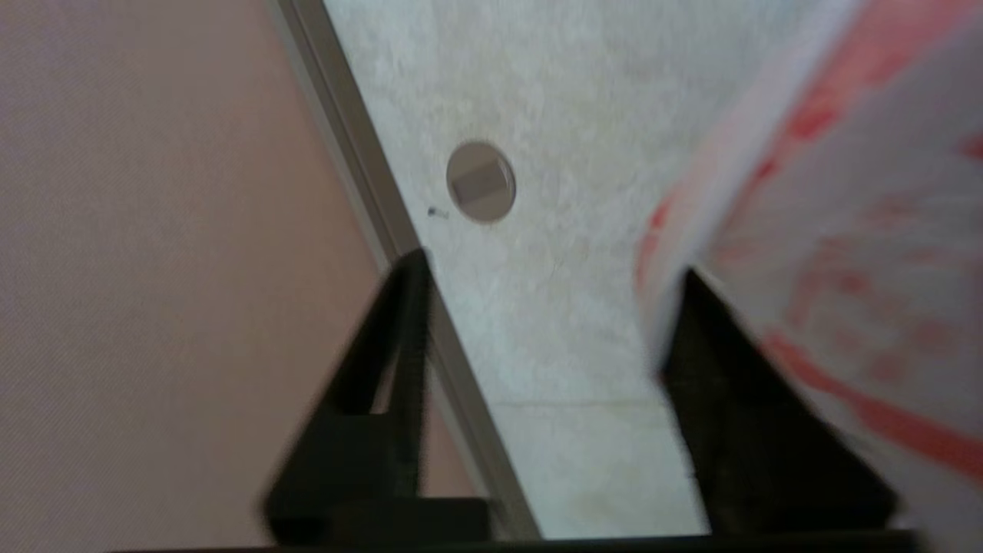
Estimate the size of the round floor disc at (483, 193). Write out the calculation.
Physical size ≈ 6.1 cm
Edge pixels: (473, 141), (489, 223)
Apparent size = √((489 - 473)² + (223 - 141)²) = 84 px
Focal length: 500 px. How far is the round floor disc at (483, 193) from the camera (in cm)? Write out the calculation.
Depth = focal length · physical size / apparent size = 500 · 6.1 / 84 = 36.3 cm
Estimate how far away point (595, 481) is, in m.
0.41
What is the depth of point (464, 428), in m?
0.43
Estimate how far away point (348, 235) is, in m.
0.38
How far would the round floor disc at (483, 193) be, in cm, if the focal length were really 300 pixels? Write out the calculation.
Depth = focal length · physical size / apparent size = 300 · 6.1 / 84 = 21.8 cm
